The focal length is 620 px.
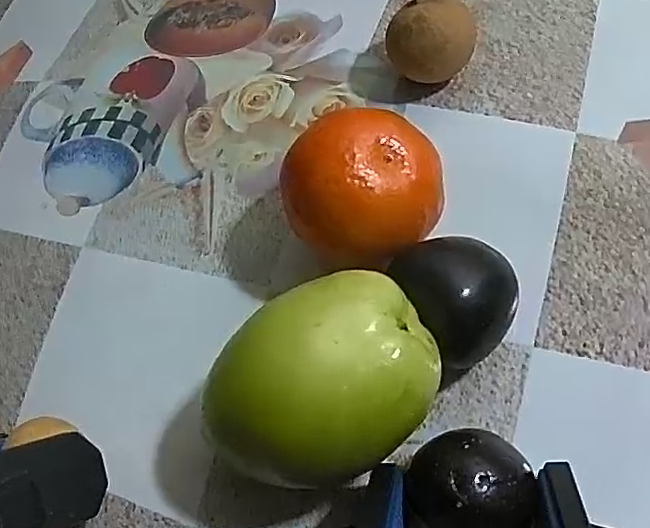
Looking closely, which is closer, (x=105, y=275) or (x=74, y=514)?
(x=74, y=514)

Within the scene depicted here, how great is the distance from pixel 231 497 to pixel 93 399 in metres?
0.049

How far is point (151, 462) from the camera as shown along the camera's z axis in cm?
14.4

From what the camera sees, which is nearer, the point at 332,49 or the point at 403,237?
the point at 403,237

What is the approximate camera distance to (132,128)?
0.634 ft

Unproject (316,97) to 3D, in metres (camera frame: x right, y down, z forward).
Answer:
(-0.004, -0.049, 0.177)

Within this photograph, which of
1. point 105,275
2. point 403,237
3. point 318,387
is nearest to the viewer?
point 318,387

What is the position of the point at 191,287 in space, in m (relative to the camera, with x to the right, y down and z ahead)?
(-0.036, 0.006, 0.162)

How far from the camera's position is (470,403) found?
0.426 feet

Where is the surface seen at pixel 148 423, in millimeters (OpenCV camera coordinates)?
(-46, 39, 149)

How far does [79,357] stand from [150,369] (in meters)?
0.025

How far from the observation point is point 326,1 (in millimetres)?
196

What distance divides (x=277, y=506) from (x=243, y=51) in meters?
0.141

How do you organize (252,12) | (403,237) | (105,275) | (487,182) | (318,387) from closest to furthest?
(318,387) → (403,237) → (487,182) → (105,275) → (252,12)

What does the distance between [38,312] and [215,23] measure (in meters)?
0.113

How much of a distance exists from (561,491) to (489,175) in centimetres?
8.4

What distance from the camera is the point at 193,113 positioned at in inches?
7.41

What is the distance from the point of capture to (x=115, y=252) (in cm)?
17.4

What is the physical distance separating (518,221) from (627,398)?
51 millimetres

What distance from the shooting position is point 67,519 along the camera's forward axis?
0.366 feet

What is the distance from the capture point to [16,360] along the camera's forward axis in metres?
0.169

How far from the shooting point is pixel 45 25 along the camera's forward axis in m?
0.241
